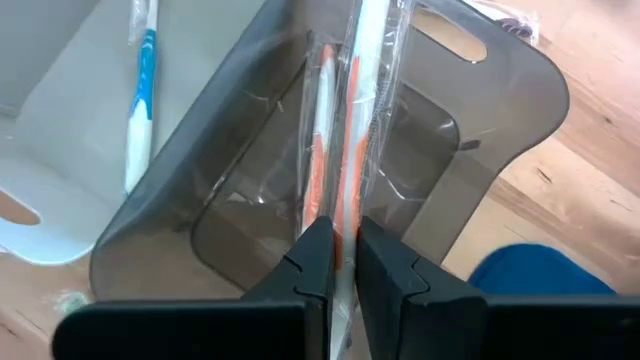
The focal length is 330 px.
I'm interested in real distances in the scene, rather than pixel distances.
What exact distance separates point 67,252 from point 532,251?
10.55 inches

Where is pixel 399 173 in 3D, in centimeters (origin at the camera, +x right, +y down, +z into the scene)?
(5.5, -0.3, 21.9)

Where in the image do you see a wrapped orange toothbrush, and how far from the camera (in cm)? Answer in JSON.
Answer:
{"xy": [355, 122], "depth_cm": 10.1}

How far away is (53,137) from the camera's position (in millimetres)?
219

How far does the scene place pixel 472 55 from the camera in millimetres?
223

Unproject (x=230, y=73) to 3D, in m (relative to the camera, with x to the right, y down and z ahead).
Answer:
(-0.043, -0.051, 0.160)

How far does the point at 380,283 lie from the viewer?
7.7cm

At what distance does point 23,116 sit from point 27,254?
0.131m

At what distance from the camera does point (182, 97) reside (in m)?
0.220

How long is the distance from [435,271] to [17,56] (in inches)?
10.41

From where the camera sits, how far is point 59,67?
22.1cm

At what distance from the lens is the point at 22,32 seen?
194mm

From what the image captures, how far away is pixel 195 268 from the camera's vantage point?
0.707ft

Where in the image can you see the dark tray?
(499, 90)

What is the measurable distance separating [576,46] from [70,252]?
0.328 metres

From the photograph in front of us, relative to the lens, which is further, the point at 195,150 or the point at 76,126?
the point at 76,126

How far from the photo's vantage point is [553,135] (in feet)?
0.729
